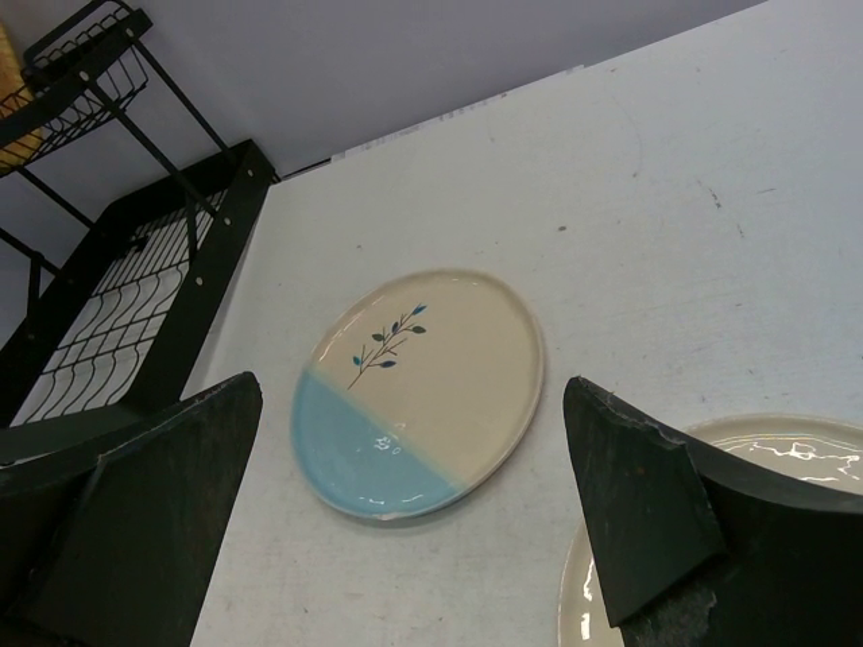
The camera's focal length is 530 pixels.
the cream-and-pink plate at pixel column 782, row 460 left or right of hand ... right
L/R of the sprig motif at pixel column 387, row 347 w.r.t. gripper ... left
fingertip approach distance the sprig motif at pixel column 387, row 347 (mm) ... 179
forward end effector travel left to the cream-and-pink plate at pixel column 782, row 460 (mm) ... 37
